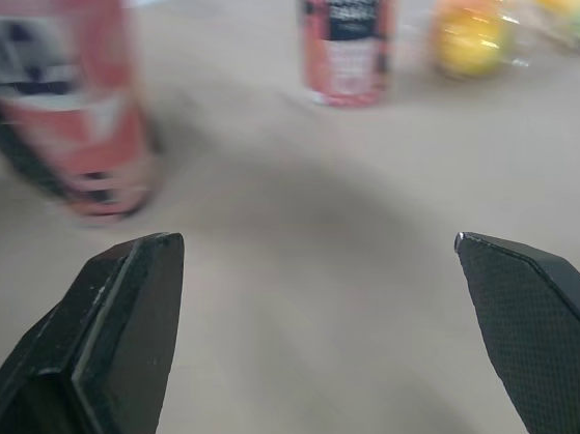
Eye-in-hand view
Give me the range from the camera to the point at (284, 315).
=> 0.175 m
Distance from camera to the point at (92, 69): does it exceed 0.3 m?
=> no
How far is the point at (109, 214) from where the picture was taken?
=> 0.233 m
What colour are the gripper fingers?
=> Dark grey, nearly black
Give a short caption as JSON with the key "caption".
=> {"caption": "Gripper fingers over a pale surface with two reddish cans"}
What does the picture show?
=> A blurry view between two dark gripper fingers shows a pale surface with two reddish can-like cylinders and something yellow in clear plastic.
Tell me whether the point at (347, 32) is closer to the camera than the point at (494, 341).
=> no
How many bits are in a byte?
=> Eight
